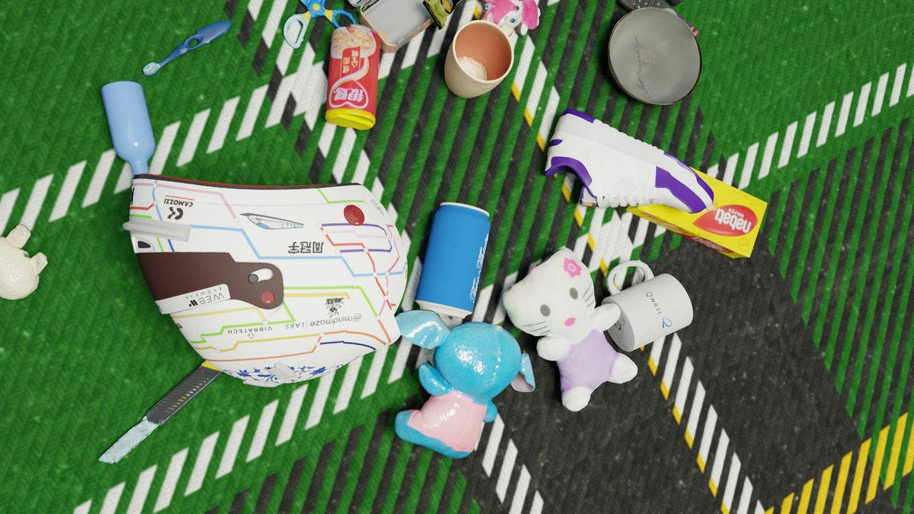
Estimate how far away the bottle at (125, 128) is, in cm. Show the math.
Edge pixels: (119, 81), (140, 174)
Physical span ≈ 12.0 cm
Span in the image = √((140 − 119)² + (174 − 81)²) = 95 px
Focal length ≈ 660 px
Distance from the camera = focal length × physical span ÷ span in the image = 660 × 12.0 ÷ 95 = 83.4 cm
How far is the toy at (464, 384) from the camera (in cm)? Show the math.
Edge pixels: (464, 322), (464, 457)
Physical span ≈ 17.6 cm
Span in the image = 457 − 322 = 135 px
Distance from the camera = focal length × physical span ÷ span in the image = 660 × 17.6 ÷ 135 = 86.0 cm
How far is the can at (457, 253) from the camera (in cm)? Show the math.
Edge pixels: (466, 204), (441, 315)
Physical span ≈ 15.4 cm
Span in the image = √((466 − 441)² + (315 − 204)²) = 114 px
Distance from the camera = focal length × physical span ÷ span in the image = 660 × 15.4 ÷ 114 = 89.2 cm
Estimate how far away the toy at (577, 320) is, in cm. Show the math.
Edge pixels: (550, 255), (627, 382)
Physical span ≈ 20.7 cm
Span in the image = √((627 − 550)² + (382 − 255)²) = 149 px
Distance from the camera = focal length × physical span ÷ span in the image = 660 × 20.7 ÷ 149 = 91.7 cm
